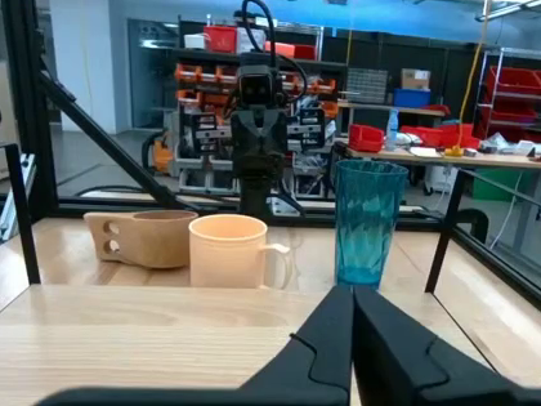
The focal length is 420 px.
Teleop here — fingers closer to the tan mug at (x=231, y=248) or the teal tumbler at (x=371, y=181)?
The tan mug
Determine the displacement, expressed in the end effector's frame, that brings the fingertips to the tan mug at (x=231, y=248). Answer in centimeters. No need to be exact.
Left by 9 cm / down by 11 cm / forward by 30 cm
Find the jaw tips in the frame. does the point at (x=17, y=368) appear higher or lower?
Lower
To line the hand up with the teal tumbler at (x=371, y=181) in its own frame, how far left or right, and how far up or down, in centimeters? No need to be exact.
Right by 6 cm / down by 6 cm
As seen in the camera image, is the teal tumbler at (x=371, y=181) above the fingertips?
Yes
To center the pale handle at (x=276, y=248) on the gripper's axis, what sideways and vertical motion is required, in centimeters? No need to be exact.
Left by 5 cm / down by 12 cm
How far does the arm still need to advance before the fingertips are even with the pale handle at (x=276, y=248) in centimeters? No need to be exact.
~32 cm
